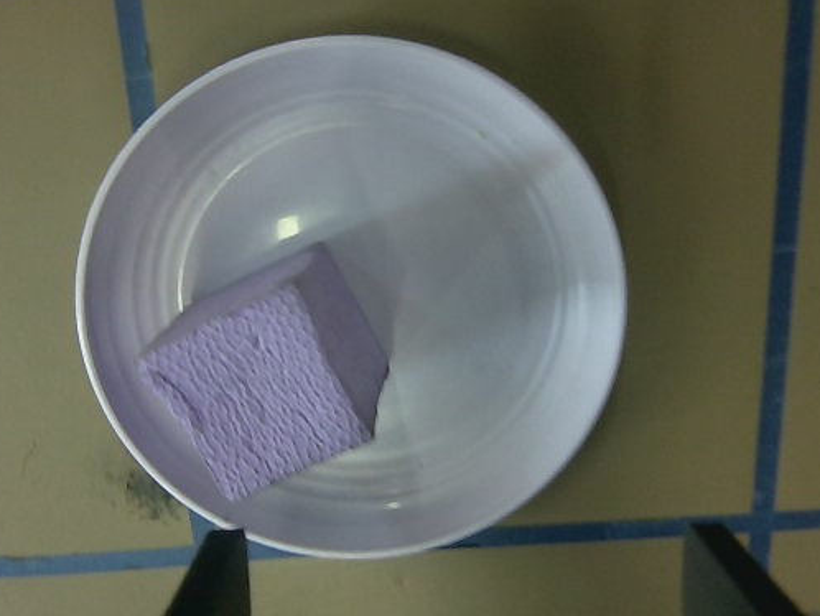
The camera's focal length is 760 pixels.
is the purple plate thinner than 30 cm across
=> yes
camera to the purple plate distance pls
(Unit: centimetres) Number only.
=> 28.6
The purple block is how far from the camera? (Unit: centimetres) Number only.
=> 22.5
